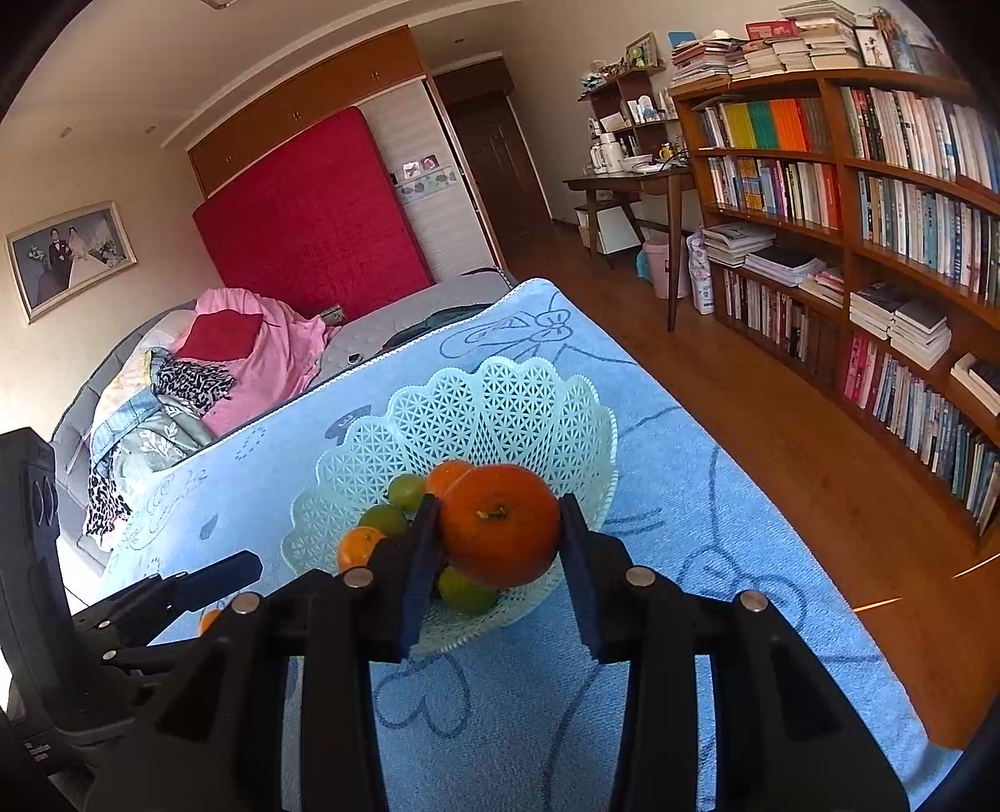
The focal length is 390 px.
The orange fruit seen at <498, 525> width (millimetres)? No need to be exact. 34
Now determine: the fruit-filled basket or the blue towel, which is farther from the camera? fruit-filled basket
Estimate depth: the orange fruit seen at <498, 525>. Measure in millimetres. No need to be exact. 101
